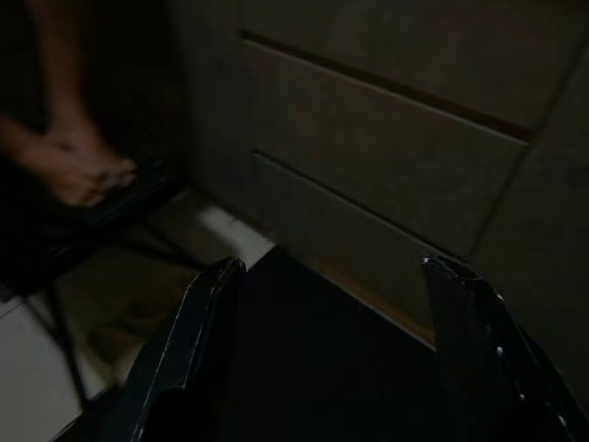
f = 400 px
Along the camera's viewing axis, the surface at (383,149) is 59.9 centimetres out.
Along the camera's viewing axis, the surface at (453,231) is 60.9 centimetres out.
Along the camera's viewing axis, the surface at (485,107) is 45.8 centimetres out.
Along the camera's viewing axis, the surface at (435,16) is 43.3 centimetres out.
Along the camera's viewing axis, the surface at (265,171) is 85.4 centimetres out.
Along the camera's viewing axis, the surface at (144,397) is 6.4 centimetres out.
